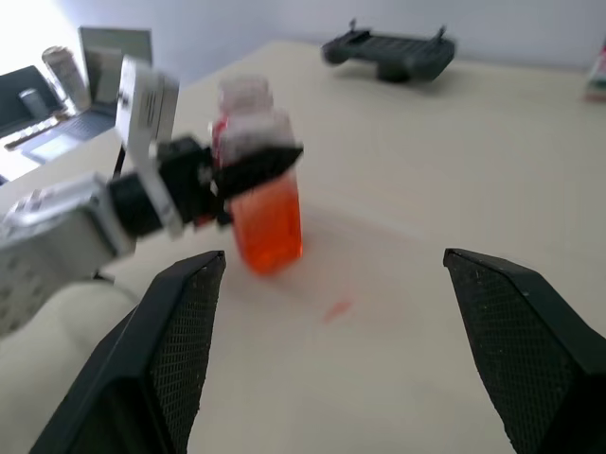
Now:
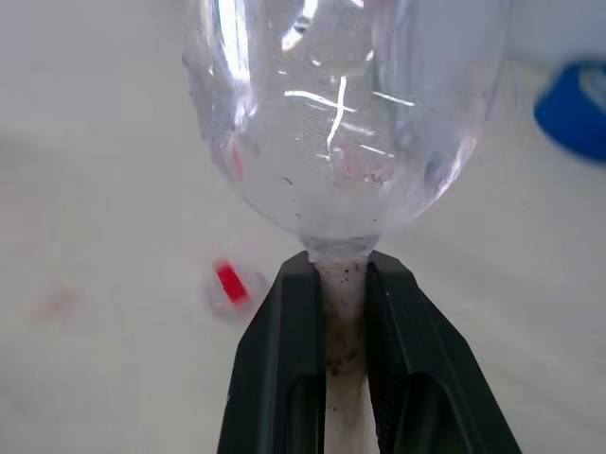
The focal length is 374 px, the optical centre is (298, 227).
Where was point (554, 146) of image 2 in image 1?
out of view
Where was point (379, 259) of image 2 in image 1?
on the gripper
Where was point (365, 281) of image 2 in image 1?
on the gripper
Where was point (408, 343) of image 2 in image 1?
on the gripper
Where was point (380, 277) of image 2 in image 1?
on the gripper
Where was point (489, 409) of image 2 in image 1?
on the gripper
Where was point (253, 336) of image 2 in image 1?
on the gripper
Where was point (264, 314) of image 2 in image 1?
on the gripper
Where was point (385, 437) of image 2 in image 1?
on the gripper
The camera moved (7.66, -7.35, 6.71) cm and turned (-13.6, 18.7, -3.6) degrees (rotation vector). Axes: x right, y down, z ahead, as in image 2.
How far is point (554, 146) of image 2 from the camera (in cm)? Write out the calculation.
Match in image 1: out of view, so can't triangulate
Depth: about 40.1 cm
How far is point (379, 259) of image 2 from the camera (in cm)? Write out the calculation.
Match in image 1: it moves with the camera, so can't triangulate
Depth: about 8.1 cm
